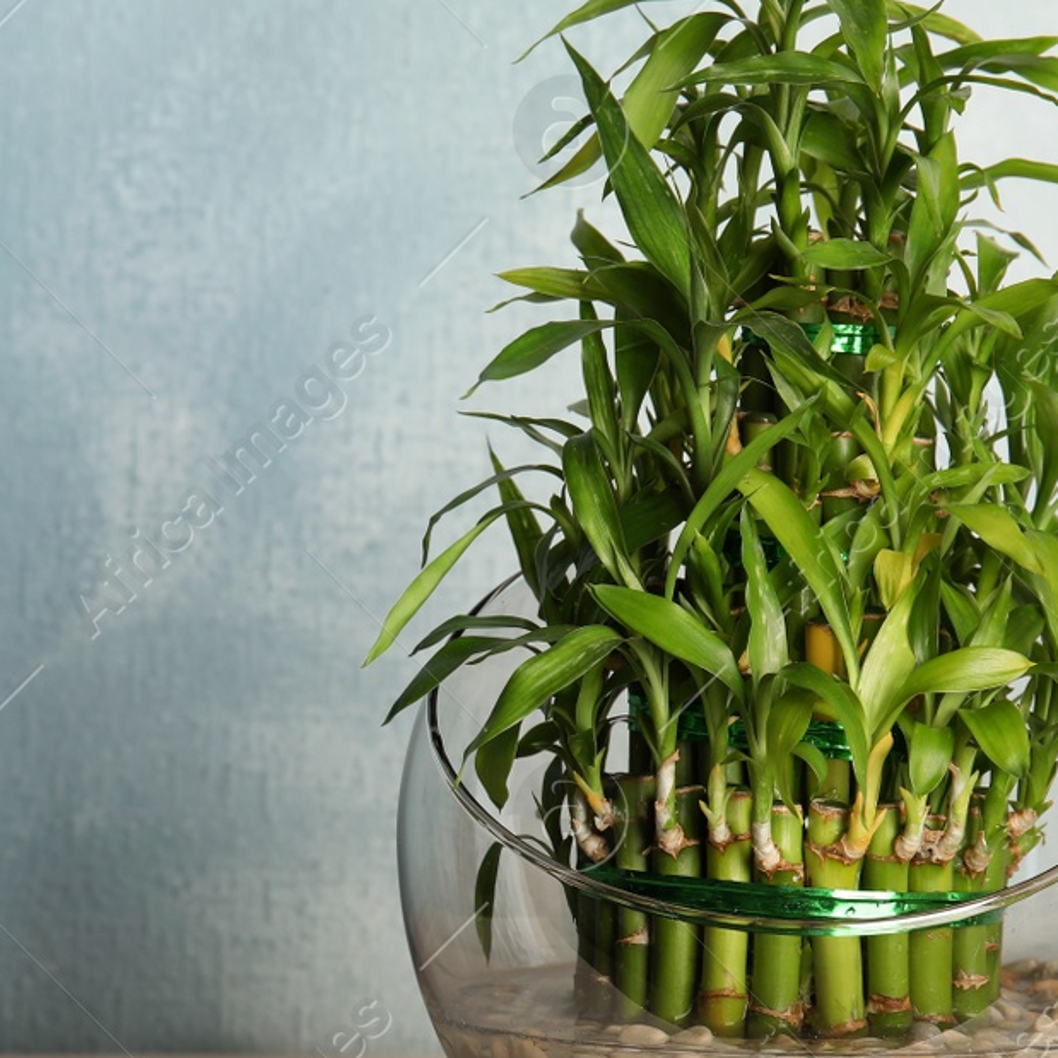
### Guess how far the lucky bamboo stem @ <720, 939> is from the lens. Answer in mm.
832 millimeters, roughly.

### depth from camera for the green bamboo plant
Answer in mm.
That's 844 millimeters.

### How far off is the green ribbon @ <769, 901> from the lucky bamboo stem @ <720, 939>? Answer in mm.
The distance is about 18 millimeters.

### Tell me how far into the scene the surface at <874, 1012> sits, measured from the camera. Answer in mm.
Around 830 millimeters.

